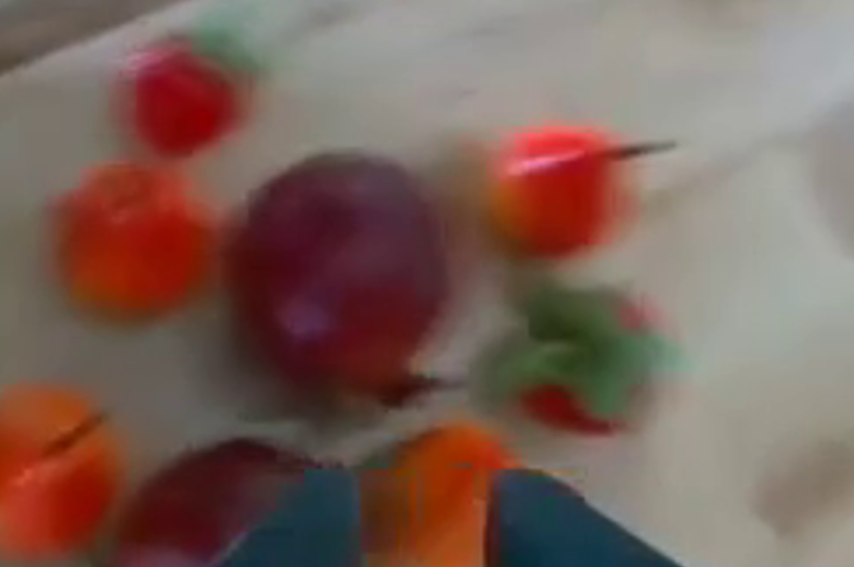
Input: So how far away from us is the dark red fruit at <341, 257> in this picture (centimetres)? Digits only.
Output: 21.8
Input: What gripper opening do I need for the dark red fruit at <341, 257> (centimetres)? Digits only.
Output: 4.5
